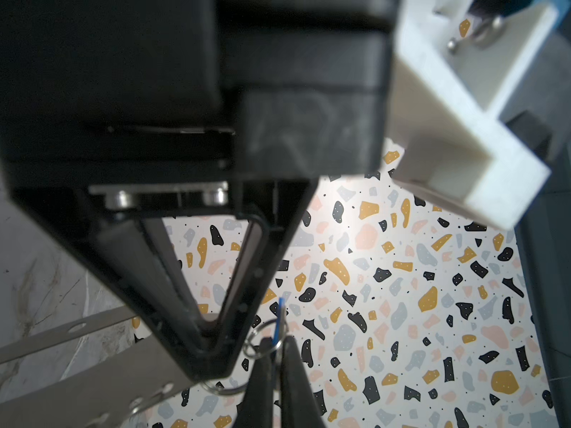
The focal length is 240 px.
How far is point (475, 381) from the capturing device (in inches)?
23.64

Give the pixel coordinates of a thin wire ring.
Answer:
(262, 342)

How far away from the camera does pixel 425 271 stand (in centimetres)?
60.0

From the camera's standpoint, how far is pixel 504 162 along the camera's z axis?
2.54 inches

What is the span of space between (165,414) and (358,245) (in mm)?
582

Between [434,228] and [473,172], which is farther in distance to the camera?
[434,228]

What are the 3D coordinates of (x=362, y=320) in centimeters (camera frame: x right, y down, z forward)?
(18.4, 23.9, 58.5)

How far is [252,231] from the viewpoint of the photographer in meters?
0.063

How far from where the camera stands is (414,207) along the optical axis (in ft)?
1.980

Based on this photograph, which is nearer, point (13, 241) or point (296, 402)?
point (296, 402)

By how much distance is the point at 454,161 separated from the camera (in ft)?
0.229

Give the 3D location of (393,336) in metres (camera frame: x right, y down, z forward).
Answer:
(0.258, 0.275, 0.589)

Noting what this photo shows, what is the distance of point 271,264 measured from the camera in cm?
6.7

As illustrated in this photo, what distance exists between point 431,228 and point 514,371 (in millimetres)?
383

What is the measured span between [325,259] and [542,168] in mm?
531

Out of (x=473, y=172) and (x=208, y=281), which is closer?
(x=473, y=172)

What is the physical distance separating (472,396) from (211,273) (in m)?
0.686

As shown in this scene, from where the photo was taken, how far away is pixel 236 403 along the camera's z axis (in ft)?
1.835
